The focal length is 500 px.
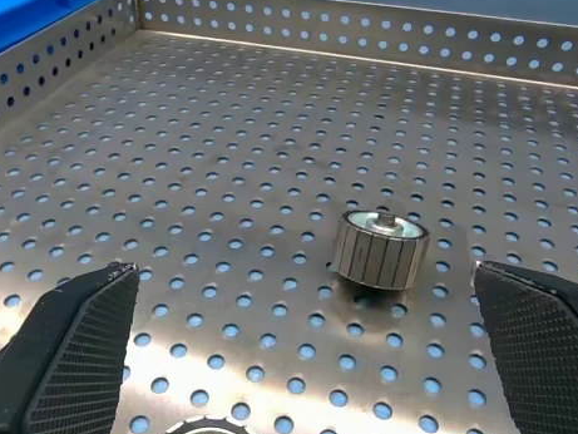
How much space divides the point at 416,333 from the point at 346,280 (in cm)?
3.8

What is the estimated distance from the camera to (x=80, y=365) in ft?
0.23

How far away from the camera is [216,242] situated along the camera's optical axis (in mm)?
240

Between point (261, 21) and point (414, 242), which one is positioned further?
point (261, 21)

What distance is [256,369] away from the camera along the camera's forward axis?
19.1 cm

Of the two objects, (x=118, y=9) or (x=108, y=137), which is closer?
(x=108, y=137)

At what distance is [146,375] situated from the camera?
0.604 ft

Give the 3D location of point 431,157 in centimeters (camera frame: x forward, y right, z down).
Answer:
(30.5, 8.5, -3.6)

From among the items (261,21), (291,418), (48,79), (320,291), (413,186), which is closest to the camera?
(291,418)

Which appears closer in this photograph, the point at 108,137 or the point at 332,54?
the point at 108,137

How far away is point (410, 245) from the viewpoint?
0.656 feet

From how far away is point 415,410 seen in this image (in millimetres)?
182

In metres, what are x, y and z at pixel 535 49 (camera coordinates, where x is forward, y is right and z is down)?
(0.378, 0.180, -0.123)

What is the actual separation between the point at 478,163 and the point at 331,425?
0.19 metres

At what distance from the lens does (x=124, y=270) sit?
0.305 ft

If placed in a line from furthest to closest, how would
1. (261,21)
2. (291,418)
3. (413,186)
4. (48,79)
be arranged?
(261,21)
(48,79)
(413,186)
(291,418)

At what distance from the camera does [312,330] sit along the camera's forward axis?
20.6 centimetres

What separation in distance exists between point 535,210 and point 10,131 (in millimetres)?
317

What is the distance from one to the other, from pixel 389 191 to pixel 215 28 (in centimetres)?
23.6

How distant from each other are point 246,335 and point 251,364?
0.01 metres

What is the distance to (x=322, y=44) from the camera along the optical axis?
41.0 centimetres

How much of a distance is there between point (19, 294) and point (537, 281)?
203 mm

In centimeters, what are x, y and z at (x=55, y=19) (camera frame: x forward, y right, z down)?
(35.2, -17.2, -14.6)
